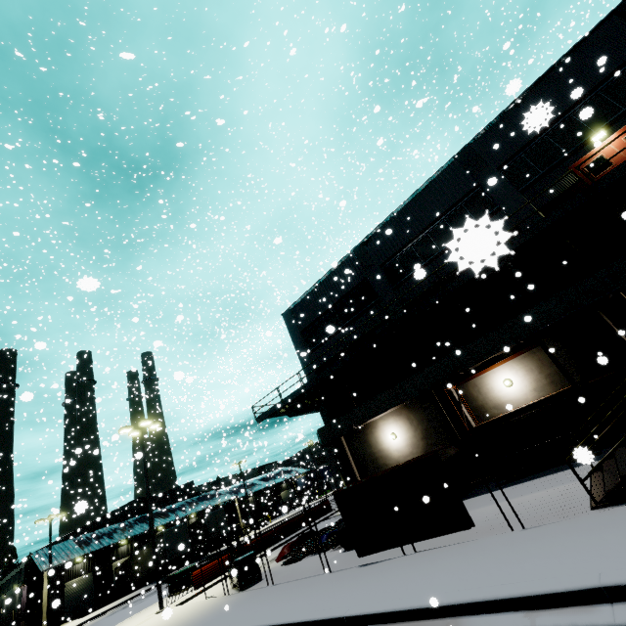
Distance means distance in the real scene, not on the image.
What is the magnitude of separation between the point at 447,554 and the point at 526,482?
572 cm

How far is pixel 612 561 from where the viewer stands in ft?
15.4

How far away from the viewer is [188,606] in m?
14.7

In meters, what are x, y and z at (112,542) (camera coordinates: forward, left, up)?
(37.91, 24.22, -27.78)

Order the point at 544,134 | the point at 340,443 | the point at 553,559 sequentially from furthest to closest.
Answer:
the point at 340,443, the point at 544,134, the point at 553,559

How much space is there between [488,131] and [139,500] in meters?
59.9

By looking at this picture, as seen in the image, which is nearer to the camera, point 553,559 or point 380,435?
point 553,559

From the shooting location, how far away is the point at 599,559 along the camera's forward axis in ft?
16.1

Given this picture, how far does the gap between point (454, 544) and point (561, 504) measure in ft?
9.71

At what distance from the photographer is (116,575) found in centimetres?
3994

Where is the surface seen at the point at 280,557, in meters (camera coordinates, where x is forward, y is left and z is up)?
(16.86, 1.76, -13.15)

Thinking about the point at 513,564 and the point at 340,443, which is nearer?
the point at 513,564

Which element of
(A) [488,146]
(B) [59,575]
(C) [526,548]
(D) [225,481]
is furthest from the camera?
(D) [225,481]

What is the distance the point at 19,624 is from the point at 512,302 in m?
63.0

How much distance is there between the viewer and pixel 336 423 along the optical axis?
1956cm

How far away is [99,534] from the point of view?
133 ft

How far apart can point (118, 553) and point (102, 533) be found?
4.02 metres

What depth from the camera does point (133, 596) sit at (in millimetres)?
30562

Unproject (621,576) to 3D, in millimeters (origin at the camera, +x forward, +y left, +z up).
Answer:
(4258, -4198, -3586)

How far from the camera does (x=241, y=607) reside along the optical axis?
35.5 ft

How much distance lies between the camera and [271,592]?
11078 millimetres

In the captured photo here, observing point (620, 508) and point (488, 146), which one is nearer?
point (620, 508)

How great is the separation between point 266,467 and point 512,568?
77738mm
